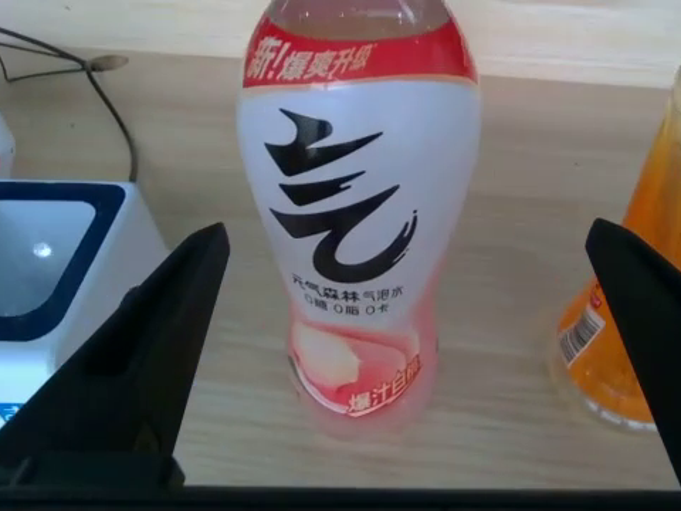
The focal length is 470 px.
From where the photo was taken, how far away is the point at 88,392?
0.07 metres

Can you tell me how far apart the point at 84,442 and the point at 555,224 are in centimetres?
32.6

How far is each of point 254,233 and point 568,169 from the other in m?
0.26

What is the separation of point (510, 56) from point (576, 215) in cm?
21.0

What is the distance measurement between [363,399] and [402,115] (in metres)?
0.11

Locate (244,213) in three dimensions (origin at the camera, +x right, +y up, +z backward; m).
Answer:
(-0.068, 0.030, -0.340)

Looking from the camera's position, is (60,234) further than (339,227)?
Yes

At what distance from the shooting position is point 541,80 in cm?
46.5

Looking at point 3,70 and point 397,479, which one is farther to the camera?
point 3,70

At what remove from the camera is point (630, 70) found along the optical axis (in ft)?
1.44

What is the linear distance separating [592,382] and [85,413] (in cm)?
20.2

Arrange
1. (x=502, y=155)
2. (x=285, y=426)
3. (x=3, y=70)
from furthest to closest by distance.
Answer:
(x=3, y=70)
(x=502, y=155)
(x=285, y=426)

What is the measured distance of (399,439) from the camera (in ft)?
0.71

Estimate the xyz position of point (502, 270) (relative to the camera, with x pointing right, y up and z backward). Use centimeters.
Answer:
(10.5, -1.0, -29.3)

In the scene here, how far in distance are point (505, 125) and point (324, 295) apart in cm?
35.9

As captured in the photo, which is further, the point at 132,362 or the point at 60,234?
the point at 60,234

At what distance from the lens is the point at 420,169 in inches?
3.97

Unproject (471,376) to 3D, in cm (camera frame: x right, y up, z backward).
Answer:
(6.8, -6.3, -23.8)

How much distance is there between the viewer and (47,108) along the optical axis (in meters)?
0.47

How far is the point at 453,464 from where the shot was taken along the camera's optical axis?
0.677ft

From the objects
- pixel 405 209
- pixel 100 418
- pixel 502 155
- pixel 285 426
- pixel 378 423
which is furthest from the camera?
pixel 502 155

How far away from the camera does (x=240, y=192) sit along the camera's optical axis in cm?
36.1

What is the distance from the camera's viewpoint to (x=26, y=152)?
0.42m
